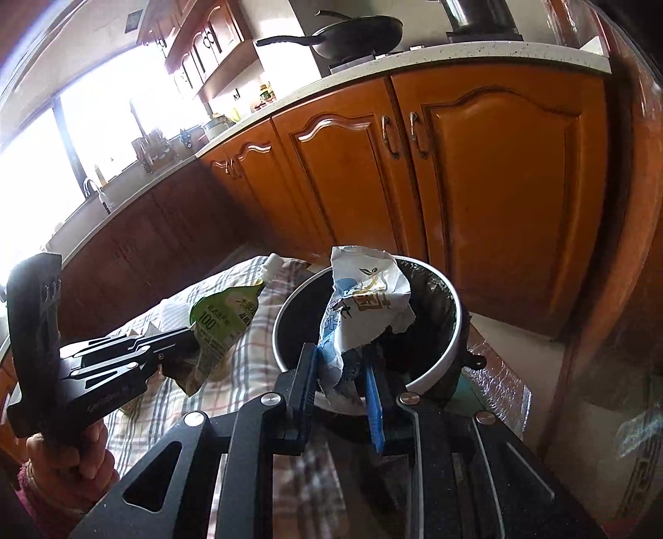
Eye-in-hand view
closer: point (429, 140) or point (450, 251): point (429, 140)
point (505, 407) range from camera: 35.5 centimetres
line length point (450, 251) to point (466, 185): 20.8 centimetres
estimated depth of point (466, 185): 48.4 centimetres
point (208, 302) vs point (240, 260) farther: point (240, 260)
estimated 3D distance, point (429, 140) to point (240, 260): 139.5 centimetres
